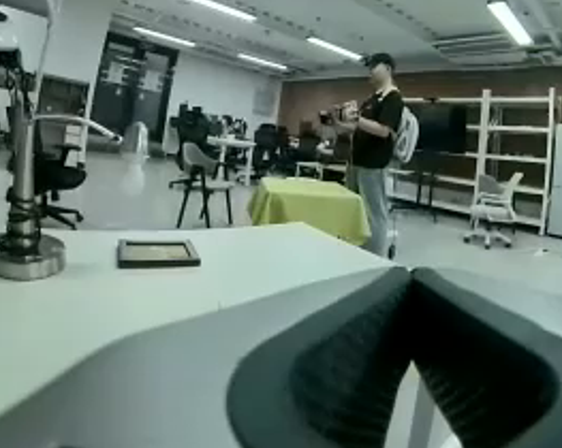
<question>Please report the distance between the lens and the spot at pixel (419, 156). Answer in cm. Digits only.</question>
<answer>457.0</answer>
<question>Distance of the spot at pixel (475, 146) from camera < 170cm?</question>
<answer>no</answer>
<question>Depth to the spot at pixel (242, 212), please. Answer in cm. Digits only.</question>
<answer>392.7</answer>
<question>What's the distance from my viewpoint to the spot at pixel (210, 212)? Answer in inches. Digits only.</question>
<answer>148.9</answer>
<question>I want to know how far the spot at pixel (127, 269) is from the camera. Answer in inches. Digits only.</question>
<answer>24.3</answer>
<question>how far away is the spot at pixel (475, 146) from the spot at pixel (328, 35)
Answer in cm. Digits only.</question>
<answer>303.6</answer>
